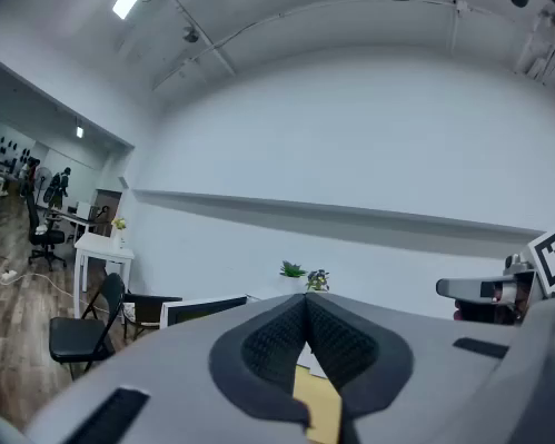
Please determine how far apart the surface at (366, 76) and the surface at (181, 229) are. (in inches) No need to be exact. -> It's about 79 inches.
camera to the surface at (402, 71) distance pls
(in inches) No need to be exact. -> Its depth is about 28 inches.
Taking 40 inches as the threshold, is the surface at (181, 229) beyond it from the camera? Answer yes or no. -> Yes
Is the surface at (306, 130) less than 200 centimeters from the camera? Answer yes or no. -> Yes
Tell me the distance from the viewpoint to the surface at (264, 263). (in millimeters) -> It's roughly 1064 millimeters from the lens.
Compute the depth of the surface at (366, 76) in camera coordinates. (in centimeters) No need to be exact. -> It's about 83 centimeters away.
